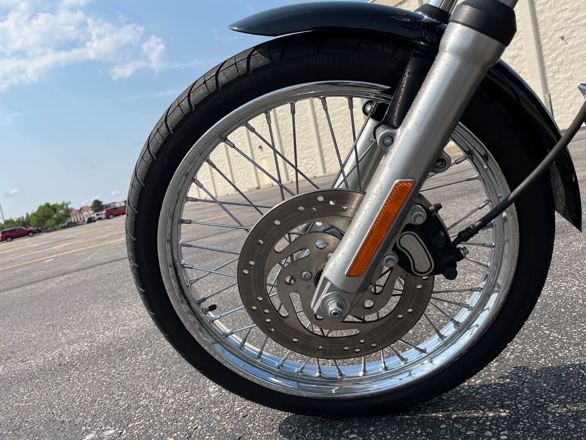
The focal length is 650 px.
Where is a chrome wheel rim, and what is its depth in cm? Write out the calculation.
Pixel: (315, 372)
Edges: (160, 237), (508, 287)
Apparent size = sqrt((508 - 160)^2 + (287 - 237)^2) = 352 px
Physical size: about 57.2 cm
Distance from the camera = focal length * physical size / apparent size = 650 * 57.2 / 352 = 105.6 cm
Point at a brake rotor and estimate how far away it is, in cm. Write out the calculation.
Pixel: (311, 263)
Edges: (253, 227), (395, 340)
Apparent size = sqrt((395 - 253)^2 + (340 - 227)^2) = 181 px
Physical size: about 27.6 cm
Distance from the camera = focal length * physical size / apparent size = 650 * 27.6 / 181 = 99.1 cm
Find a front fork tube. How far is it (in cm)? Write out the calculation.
Pixel: (408, 158)
Edges: (323, 315), (478, 31)
Apparent size = sqrt((478 - 323)^2 + (315 - 31)^2) = 324 px
Physical size: about 44.0 cm
Distance from the camera = focal length * physical size / apparent size = 650 * 44.0 / 324 = 88.3 cm
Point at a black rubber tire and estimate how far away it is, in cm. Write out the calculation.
Pixel: (322, 67)
Edges: (143, 149), (551, 255)
Apparent size = sqrt((551 - 143)^2 + (255 - 149)^2) = 422 px
Physical size: about 62.7 cm
Distance from the camera = focal length * physical size / apparent size = 650 * 62.7 / 422 = 96.6 cm
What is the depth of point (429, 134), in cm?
88.4
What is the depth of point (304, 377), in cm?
107.7
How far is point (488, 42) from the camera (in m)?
0.854
